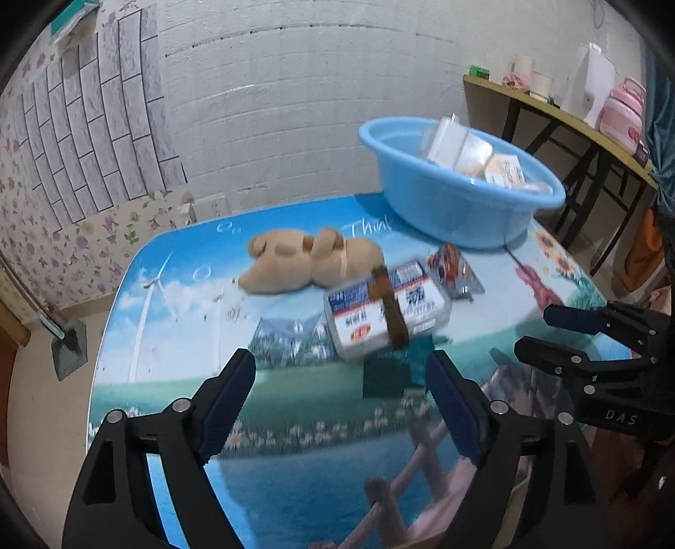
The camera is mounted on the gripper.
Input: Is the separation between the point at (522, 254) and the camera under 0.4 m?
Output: Yep.
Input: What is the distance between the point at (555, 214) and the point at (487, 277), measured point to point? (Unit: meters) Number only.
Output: 1.633
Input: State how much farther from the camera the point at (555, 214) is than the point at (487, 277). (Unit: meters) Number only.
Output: 0.962
